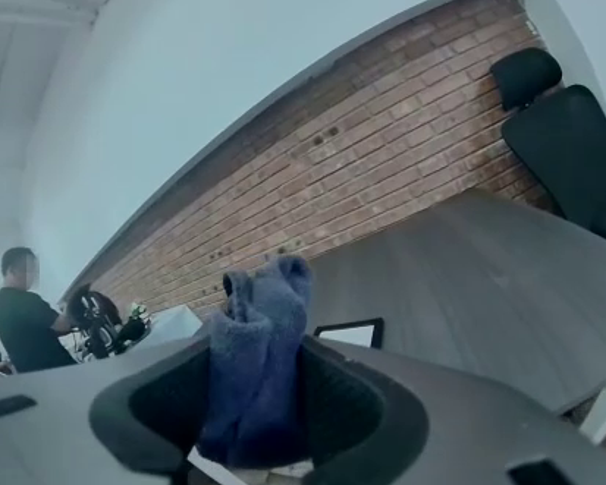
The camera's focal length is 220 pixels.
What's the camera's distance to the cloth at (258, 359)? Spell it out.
Four inches.
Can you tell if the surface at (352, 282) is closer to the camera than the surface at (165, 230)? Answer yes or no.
Yes.
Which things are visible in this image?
The image shows a gripper, a blue cloth, a grey table, a black chair, a brick wall, a black-framed item and a person.
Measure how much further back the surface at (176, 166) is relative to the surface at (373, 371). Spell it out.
Thirty-two inches.
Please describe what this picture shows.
A gripper holds a folded blue cloth above a grey table in a room with a brick and white wall, while a person in dark clothing is visible in the background on the left.
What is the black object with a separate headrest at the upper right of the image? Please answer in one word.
Chair
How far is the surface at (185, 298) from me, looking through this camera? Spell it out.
Fifty-three inches.
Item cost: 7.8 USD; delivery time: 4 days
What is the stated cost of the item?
The stated cost of the item is 7.8 USD.
